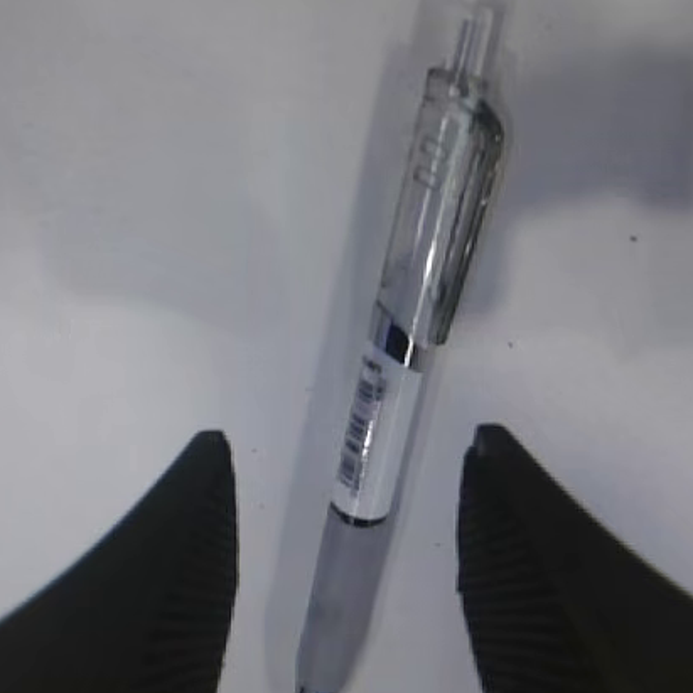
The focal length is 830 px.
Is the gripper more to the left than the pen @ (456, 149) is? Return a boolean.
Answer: True
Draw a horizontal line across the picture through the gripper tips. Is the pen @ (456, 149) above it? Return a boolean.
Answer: True
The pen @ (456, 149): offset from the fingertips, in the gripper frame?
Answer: Right 0.8 inches, up 1.4 inches and forward 1.5 inches
